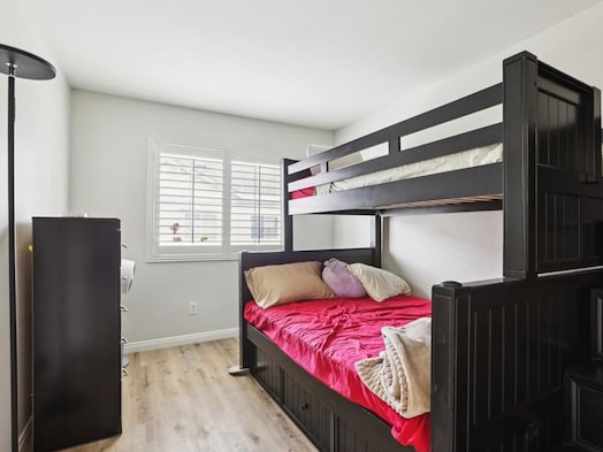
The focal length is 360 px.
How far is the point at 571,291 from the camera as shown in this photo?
1.31m

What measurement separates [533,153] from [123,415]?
8.49ft

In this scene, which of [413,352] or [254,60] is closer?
[413,352]

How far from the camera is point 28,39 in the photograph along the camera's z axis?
214cm

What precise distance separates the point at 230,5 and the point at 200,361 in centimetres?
269

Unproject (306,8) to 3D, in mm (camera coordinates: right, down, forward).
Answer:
(35, -1248, 2068)

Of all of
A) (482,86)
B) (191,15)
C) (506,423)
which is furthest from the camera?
(482,86)

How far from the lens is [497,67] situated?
248 centimetres

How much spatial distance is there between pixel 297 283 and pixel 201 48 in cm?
184

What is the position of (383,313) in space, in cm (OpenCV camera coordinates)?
(58, 62, 245)

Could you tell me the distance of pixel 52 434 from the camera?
191cm

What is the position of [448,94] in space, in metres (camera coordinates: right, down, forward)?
(1.21, -1.08, 2.88)

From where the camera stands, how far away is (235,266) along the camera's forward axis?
12.6 ft

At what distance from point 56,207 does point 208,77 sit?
1536 millimetres

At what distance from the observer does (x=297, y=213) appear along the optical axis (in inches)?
111

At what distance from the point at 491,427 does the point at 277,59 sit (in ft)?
8.38

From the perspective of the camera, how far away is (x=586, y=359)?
135cm

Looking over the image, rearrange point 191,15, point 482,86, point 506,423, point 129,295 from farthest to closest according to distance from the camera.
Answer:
1. point 129,295
2. point 482,86
3. point 191,15
4. point 506,423

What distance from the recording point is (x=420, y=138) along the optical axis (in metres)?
3.08

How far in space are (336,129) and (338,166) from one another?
5.45ft

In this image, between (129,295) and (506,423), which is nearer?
(506,423)

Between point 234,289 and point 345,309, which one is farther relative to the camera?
point 234,289

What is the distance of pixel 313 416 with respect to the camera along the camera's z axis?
190cm
